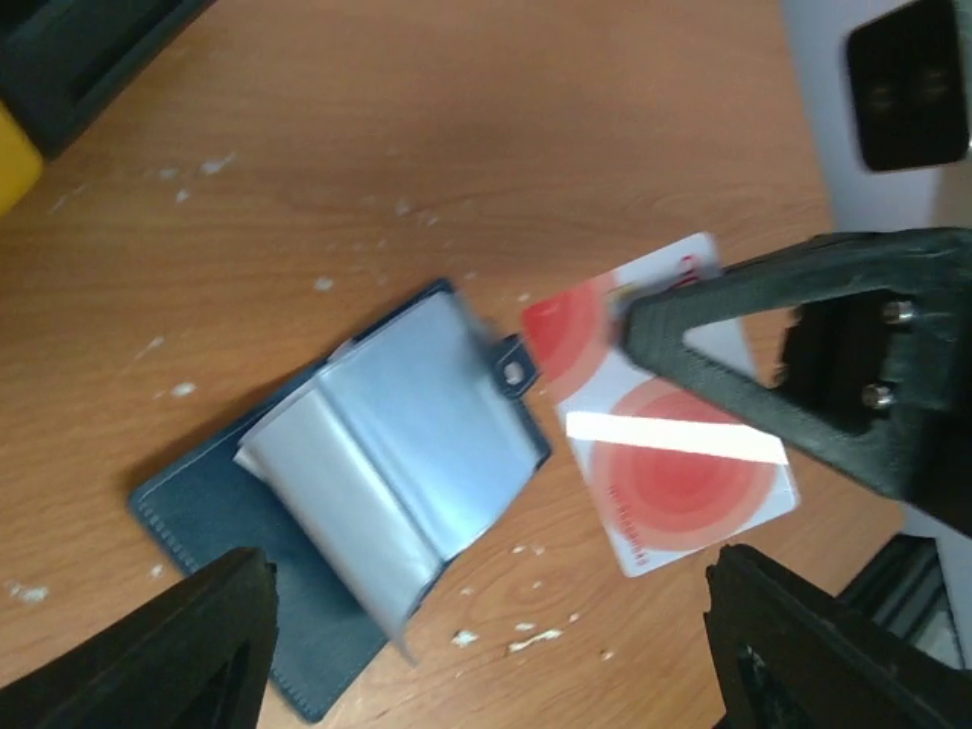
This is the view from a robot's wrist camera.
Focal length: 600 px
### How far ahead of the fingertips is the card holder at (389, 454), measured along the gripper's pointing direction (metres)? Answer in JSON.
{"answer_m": 0.131}

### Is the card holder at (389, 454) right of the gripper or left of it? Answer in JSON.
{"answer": "left"}

